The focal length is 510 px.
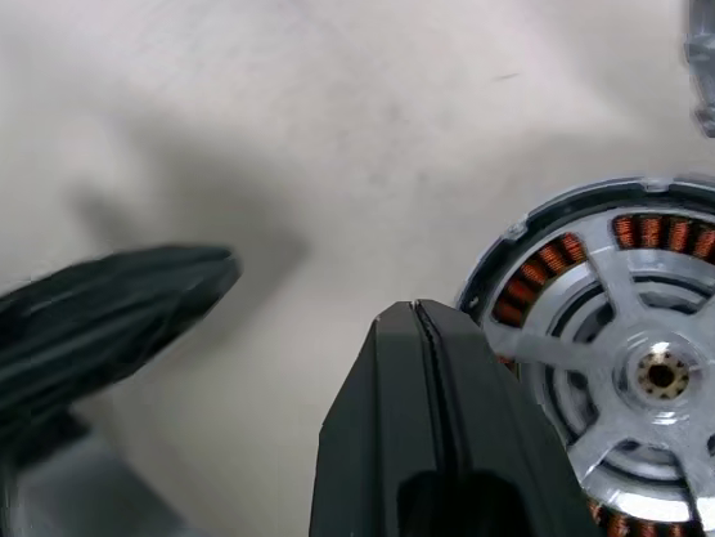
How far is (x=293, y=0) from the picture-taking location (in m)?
0.19

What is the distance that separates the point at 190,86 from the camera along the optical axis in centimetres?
18.7

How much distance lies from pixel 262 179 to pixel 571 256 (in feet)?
0.33

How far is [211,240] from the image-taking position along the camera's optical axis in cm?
16.9

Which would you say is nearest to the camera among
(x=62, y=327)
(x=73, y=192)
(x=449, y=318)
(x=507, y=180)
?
(x=449, y=318)

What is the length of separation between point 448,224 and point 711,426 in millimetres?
81

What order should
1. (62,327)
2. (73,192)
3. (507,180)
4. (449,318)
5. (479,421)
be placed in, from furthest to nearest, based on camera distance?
(73,192), (507,180), (62,327), (449,318), (479,421)

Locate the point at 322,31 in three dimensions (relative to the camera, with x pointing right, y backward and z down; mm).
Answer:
(-12, -180, -84)

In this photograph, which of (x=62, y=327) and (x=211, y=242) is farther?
(x=211, y=242)

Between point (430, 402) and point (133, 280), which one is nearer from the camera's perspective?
point (430, 402)

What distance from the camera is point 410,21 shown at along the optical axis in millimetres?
172

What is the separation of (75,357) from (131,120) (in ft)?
0.35

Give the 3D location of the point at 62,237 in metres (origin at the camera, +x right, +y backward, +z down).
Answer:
(-0.109, -0.186, -0.011)

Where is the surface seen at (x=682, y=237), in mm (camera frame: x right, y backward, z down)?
(69, -108, -7)

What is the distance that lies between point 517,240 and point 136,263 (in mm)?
96

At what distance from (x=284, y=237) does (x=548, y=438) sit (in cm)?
11.5

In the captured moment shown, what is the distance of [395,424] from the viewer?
62mm

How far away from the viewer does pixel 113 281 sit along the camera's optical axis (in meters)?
0.13

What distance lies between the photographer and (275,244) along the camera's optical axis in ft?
0.54

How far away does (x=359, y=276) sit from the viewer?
6.09 inches

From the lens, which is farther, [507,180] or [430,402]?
[507,180]

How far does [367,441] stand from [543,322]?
0.210ft

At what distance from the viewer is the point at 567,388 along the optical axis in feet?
0.36
